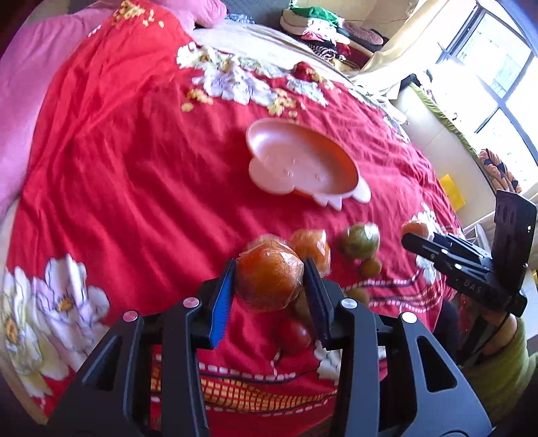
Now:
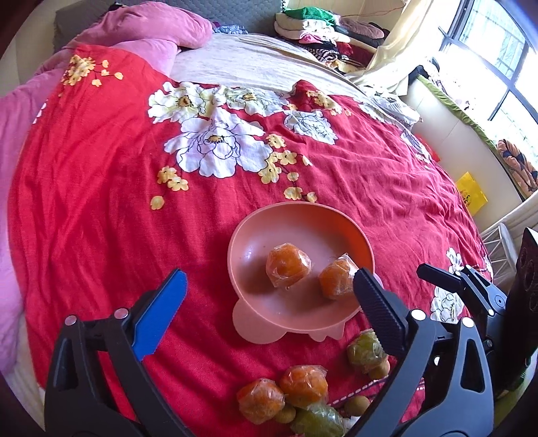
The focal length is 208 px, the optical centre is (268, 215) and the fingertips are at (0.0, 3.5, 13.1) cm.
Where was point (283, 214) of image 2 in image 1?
[287, 129]
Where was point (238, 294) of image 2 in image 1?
[253, 154]
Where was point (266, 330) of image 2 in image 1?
[277, 182]
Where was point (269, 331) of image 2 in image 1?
[279, 183]
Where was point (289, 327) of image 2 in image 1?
[296, 184]
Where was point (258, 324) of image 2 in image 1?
[270, 175]
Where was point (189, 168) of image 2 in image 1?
[213, 94]
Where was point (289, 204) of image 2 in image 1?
[291, 123]
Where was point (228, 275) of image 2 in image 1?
[245, 146]
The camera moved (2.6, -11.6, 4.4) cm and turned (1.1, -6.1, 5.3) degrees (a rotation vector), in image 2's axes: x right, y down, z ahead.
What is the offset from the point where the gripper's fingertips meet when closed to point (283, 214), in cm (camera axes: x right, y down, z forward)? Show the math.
Match in image 1: (287, 129)
Lens distortion: too large to triangulate
Depth by eye ≈ 22.1 cm
Right of the camera = (x - centre x) * depth / focal length = (283 - 268) * 22.1 / 208 = 1.6 cm
Down from the camera = (y - centre y) * depth / focal length = (214 - 215) * 22.1 / 208 = -0.1 cm
Offset = (right, down, depth) - fingertips = (1.6, -0.1, 22.1) - (0.0, 3.5, 13.1) = (1.6, -3.6, 9.0) cm
Would the fingertips close on that exact spot? no
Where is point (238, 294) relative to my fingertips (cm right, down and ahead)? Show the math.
Match in image 1: (253, 154)
Lens distortion: small
Without the rotation = (253, 154) rotated by (-1.1, 6.1, -5.3) degrees = (270, 159)
Disparity in y = 159 - 294 = -135 px
Pixels from centre = 159 - 215 = -56 px
Depth = (focal length * move down - pixels from centre * move ahead) / disparity = (208 * (-11.6) - (-56) * 4.4) / (-135) = (-2412.8 - (-246.4)) / (-135) = -2166.4 / (-135) = 16.0 cm
Right of the camera ≈ -2.5 cm
Down from the camera ≈ 6.5 cm
Offset = (right, down, depth) - fingertips = (-2.5, 6.5, 16.0) - (0.0, 3.5, 13.1) = (-2.5, 3.0, 2.9) cm
Would the fingertips close on that exact spot? no
